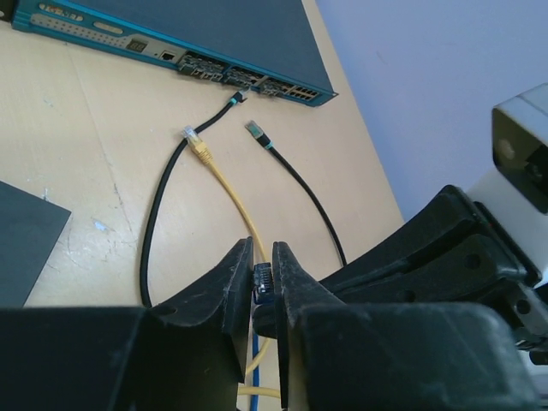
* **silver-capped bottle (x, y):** Silver-capped bottle not visible
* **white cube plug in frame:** No
* **yellow plug in frame:** Yes
